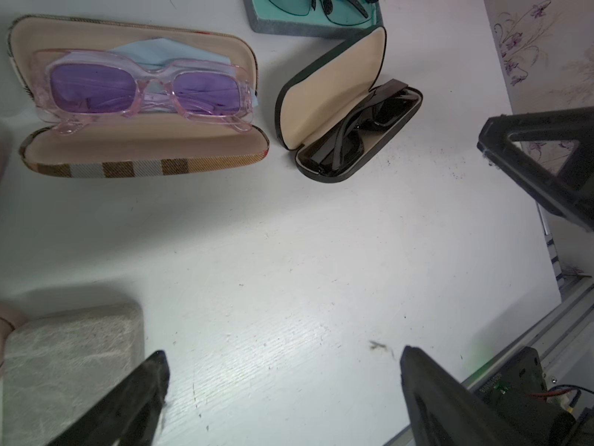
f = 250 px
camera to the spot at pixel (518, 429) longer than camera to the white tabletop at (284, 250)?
Yes

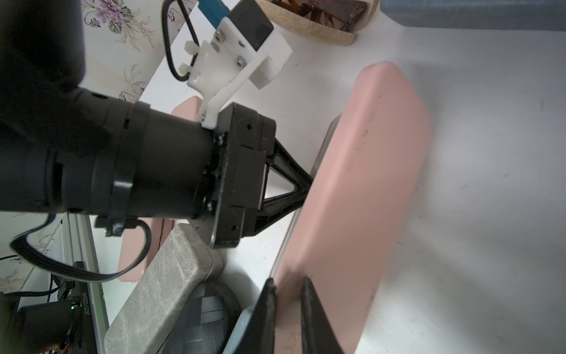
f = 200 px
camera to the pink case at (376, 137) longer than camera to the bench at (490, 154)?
No

